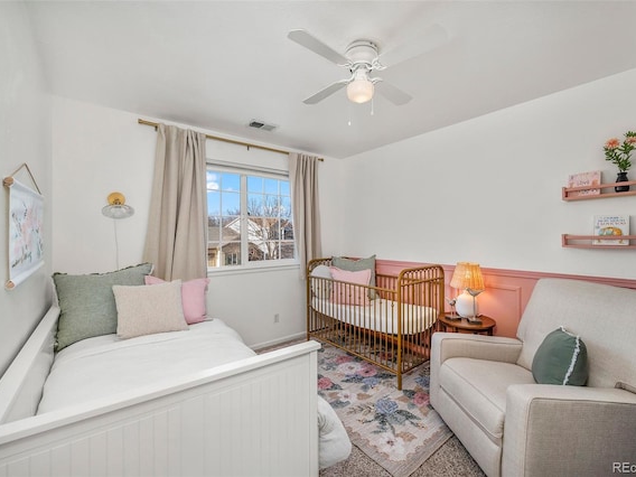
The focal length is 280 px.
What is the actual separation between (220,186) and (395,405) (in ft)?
8.98

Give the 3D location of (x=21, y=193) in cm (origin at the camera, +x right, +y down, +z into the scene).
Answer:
(-132, -20, 130)

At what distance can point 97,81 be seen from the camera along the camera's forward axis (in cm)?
210

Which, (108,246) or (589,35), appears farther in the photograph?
(108,246)

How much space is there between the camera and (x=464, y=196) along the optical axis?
277 cm

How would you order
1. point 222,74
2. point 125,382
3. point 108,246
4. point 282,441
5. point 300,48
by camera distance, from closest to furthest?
point 282,441, point 125,382, point 300,48, point 222,74, point 108,246

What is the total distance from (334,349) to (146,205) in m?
2.47

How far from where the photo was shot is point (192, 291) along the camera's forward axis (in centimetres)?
234

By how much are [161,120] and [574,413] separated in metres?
3.63

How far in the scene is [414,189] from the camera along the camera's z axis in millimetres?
3222

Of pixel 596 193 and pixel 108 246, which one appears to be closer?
pixel 596 193

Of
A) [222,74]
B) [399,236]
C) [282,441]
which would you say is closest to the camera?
[282,441]

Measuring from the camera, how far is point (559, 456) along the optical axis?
1.27 metres

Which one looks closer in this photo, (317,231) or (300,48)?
(300,48)

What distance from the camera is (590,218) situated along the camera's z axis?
6.64ft

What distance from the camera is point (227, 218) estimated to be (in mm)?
3280

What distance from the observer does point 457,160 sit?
2.83m

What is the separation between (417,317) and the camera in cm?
261

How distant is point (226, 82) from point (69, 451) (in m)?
2.15

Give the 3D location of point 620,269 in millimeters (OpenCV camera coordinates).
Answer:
(2117, 215, 1900)

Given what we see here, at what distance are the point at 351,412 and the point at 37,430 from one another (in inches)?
73.5

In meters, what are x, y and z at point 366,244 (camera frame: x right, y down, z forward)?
(0.66, 0.08, 3.78)

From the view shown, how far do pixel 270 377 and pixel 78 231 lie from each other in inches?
89.8
